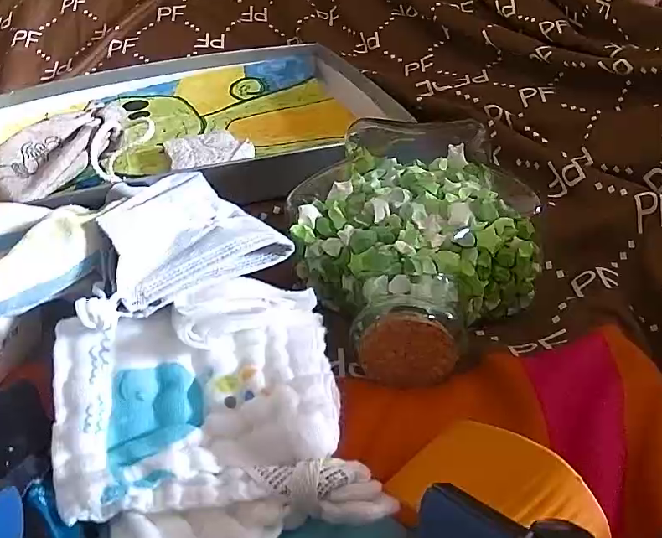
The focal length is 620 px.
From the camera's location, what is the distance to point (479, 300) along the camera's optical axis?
0.32 metres

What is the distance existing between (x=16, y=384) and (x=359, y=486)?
6.47 inches

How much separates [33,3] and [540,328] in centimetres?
68.0

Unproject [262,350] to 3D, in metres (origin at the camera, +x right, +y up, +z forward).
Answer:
(-0.028, -0.034, 0.254)

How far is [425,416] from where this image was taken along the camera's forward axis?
26.6 centimetres

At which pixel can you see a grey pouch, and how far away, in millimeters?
(44, 155), 413 millimeters

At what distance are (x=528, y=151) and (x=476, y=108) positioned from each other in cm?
7.8

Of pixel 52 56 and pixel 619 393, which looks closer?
pixel 619 393

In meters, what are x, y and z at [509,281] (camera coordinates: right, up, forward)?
(0.094, -0.005, 0.317)

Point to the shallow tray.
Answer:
(279, 173)

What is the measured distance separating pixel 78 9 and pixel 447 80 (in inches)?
17.06

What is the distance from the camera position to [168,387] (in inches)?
9.75

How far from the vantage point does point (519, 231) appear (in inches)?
12.44

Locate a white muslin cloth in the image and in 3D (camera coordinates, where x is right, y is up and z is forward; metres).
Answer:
[194,416], at (-0.054, -0.059, 0.239)

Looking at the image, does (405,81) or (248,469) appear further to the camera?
(405,81)

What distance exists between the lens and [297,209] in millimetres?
332

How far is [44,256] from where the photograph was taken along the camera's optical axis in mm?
241

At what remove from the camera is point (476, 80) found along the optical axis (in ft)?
1.79

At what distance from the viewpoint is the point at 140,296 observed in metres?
0.26

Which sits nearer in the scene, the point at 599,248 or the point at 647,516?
the point at 647,516
